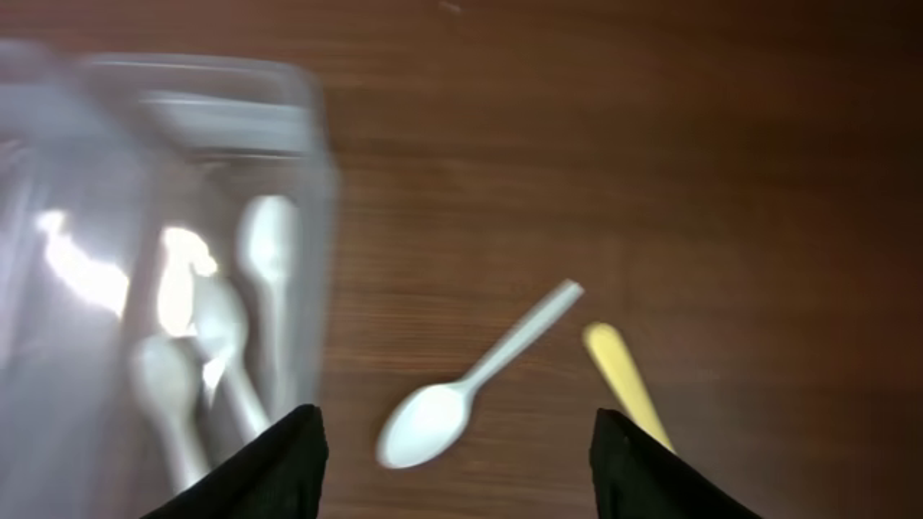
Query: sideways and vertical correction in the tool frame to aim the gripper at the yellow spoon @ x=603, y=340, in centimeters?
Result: right 9.7 cm / down 11.0 cm
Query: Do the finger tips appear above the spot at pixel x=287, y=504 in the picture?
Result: yes
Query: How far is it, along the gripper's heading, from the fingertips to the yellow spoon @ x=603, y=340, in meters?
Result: 0.192 m
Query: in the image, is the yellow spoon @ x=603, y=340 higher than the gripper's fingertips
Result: yes
